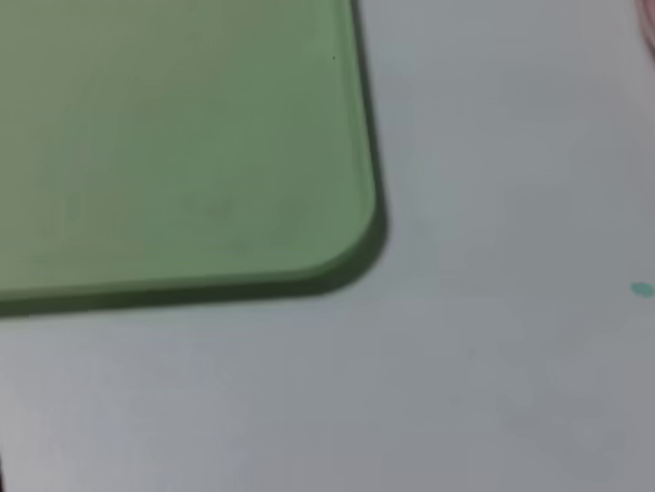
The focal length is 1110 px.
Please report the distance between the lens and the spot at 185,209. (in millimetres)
It's roughly 431 mm from the lens.

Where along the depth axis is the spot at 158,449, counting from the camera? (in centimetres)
The camera is 38.3 cm from the spot at 158,449.

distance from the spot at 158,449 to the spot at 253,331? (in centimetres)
I'd say 5.4 cm.

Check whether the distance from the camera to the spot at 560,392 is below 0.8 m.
Yes.

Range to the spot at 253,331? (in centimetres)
It's 40.7 cm away.

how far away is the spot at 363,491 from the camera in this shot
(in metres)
Maybe 0.375 m.

